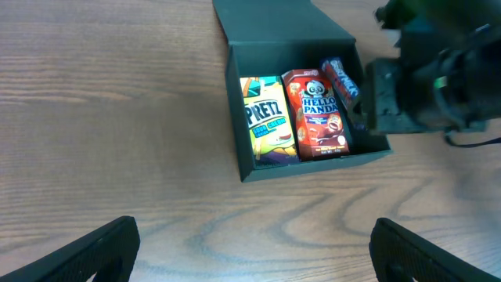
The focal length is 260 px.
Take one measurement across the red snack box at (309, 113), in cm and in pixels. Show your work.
Actual size ~ 6.8 cm
Opposite edges: (294, 117), (337, 108)
Size in the image = sqrt((337 - 294)**2 + (117 - 108)**2) = 44 px
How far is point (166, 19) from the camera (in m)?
0.439
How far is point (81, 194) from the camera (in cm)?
32.7
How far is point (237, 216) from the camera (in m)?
0.354
